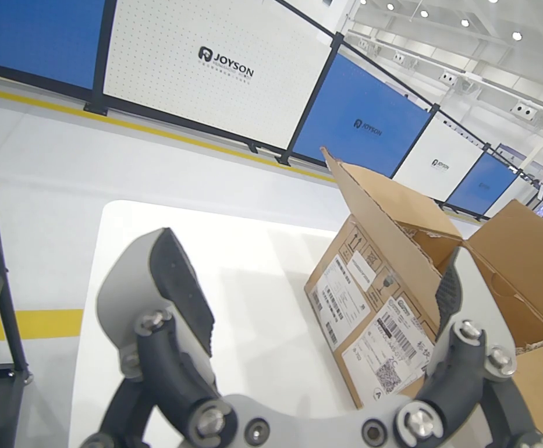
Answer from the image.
what depth is the surface at (x=462, y=415) at Answer: 0.06 metres
what depth is the box seen at (x=379, y=308) at Answer: 0.31 metres
what depth is the surface at (x=314, y=63) at Answer: 2.24 metres
what depth is the surface at (x=71, y=248) at Answer: 1.14 metres
what depth is the surface at (x=145, y=91) at Answer: 2.09 metres
what depth is the surface at (x=274, y=132) at Answer: 2.52 metres
Depth estimate for the surface at (x=261, y=166), please. Answer: 2.42 metres
Distance of the surface at (x=368, y=337) from the lens? Answer: 0.32 metres
